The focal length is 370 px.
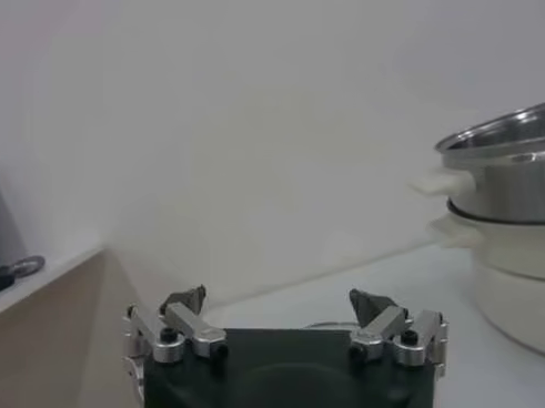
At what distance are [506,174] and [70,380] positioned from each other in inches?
36.25

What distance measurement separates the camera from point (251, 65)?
0.664m

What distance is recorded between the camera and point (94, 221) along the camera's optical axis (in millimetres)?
732

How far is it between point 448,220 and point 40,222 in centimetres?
75.3

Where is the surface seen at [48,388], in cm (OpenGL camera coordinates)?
(-51.3, -42.2, -81.0)

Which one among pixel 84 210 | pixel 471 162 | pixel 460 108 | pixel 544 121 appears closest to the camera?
pixel 471 162

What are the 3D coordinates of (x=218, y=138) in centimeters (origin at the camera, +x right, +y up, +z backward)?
(-10.2, 12.3, -68.7)

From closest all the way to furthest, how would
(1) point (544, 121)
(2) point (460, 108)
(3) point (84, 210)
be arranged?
(1) point (544, 121) < (2) point (460, 108) < (3) point (84, 210)

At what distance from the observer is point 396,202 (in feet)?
2.245

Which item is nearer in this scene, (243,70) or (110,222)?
(243,70)

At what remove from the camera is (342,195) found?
27.09 inches

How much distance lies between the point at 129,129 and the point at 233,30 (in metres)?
0.267

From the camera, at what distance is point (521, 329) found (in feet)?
1.194

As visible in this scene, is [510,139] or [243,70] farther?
[243,70]

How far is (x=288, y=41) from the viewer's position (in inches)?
25.74

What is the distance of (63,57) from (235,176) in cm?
39.9

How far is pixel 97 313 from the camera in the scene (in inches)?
30.28

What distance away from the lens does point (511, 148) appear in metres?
0.317

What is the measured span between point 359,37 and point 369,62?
4.7 centimetres

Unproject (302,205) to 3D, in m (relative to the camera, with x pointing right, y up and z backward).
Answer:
(0.056, -0.003, -0.695)

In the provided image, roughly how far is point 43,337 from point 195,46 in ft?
2.296

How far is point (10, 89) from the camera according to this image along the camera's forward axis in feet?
2.305
